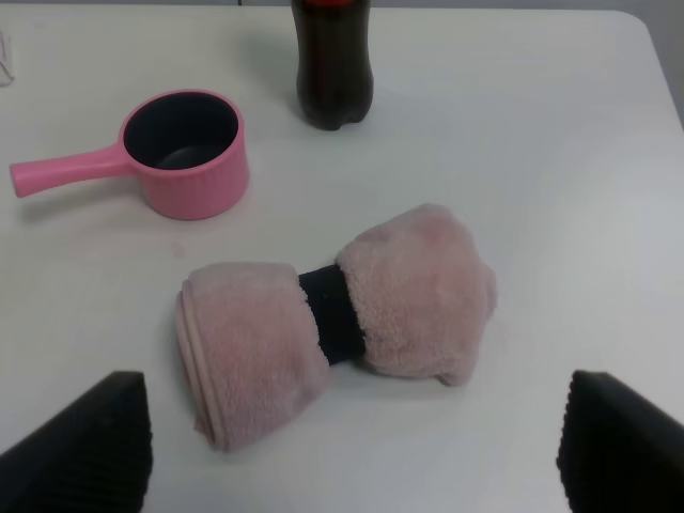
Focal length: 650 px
- depth to the spot at (x=179, y=172): 448 millimetres
- the spot at (x=201, y=498) depth value: 365 millimetres
- the towel at (x=415, y=294) depth: 365 millimetres
- range to the spot at (x=286, y=143): 544 millimetres
